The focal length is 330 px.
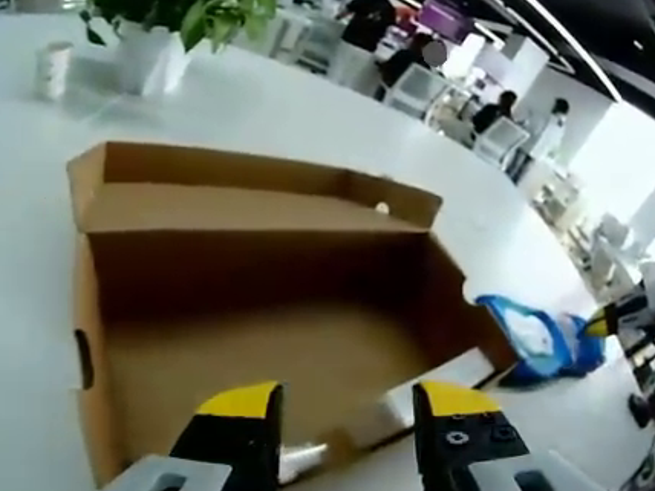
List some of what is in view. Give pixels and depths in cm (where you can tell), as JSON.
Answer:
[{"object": "brown cardboard shoe box", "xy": [256, 321], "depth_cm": 25.9}, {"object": "paper cup", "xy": [54, 69]}, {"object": "pack", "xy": [539, 337], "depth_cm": 35.0}]

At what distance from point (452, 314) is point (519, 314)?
17.1 centimetres

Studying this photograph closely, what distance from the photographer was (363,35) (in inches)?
92.08

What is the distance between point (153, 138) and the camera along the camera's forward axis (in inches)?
14.79

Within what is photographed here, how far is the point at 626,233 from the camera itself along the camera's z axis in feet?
9.039

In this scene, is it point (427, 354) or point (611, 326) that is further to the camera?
point (611, 326)

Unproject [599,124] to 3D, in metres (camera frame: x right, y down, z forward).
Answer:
(4.538, -2.064, 3.749)

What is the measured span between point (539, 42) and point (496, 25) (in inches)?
39.29

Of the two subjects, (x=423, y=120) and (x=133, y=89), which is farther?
(x=423, y=120)

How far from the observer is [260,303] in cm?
27.2

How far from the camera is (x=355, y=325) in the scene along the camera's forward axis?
0.979ft

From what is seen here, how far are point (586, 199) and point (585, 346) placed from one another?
4789 millimetres

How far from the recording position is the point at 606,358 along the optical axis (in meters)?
0.467

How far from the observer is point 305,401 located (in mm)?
224

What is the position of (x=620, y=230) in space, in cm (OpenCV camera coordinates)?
(372.0, -19.2, 287.6)

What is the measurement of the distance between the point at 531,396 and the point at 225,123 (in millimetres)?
596

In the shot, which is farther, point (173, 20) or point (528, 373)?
point (173, 20)

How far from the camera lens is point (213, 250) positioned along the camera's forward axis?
0.202 metres
